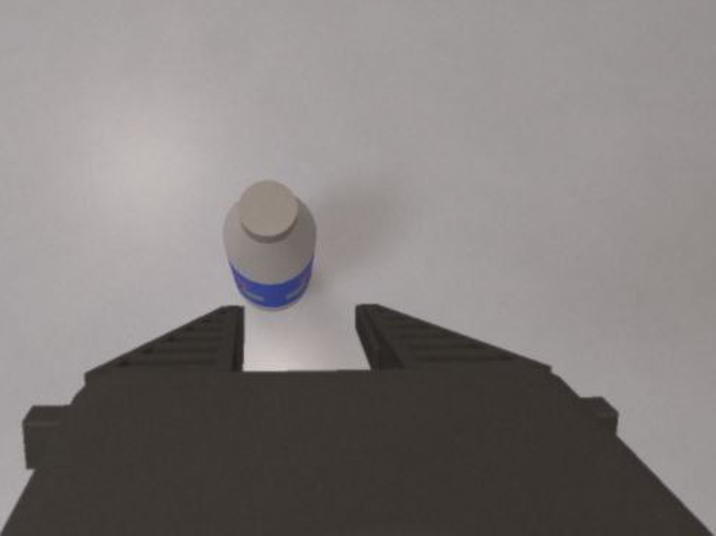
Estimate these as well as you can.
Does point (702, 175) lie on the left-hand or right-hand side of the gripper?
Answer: Right
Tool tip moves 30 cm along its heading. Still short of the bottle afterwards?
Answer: No
